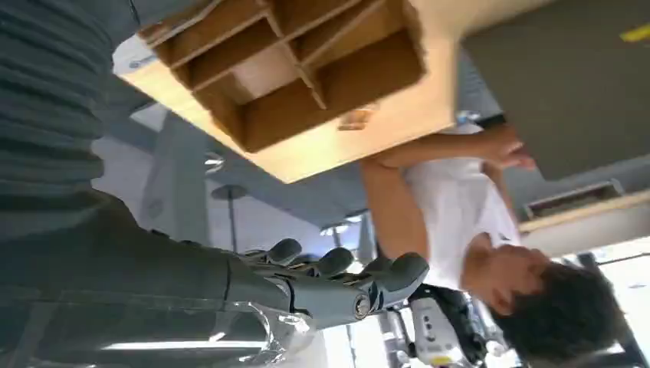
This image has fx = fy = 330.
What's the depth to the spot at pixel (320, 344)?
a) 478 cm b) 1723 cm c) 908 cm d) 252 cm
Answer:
a
